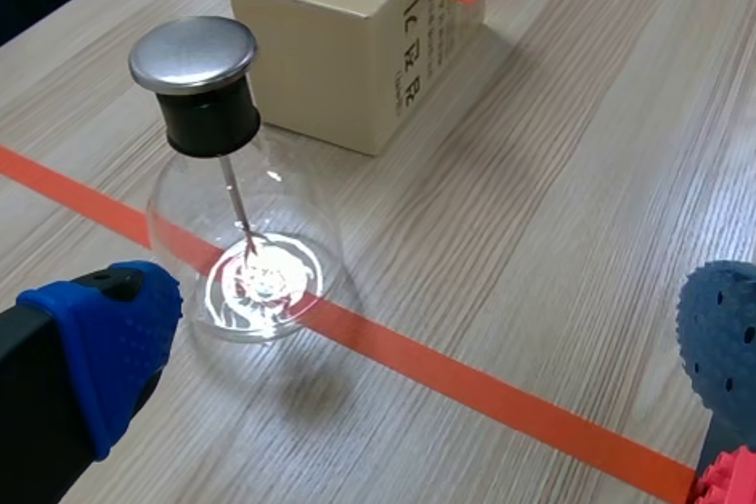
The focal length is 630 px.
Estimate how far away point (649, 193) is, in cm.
38.2
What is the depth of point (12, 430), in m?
0.077
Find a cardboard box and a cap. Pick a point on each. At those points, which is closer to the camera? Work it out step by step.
Cardboard box: at (345, 69), depth ≈ 37.3 cm
Cap: at (191, 56), depth ≈ 23.7 cm
Depths: 23.7 < 37.3
Closer: cap
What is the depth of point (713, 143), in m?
0.404
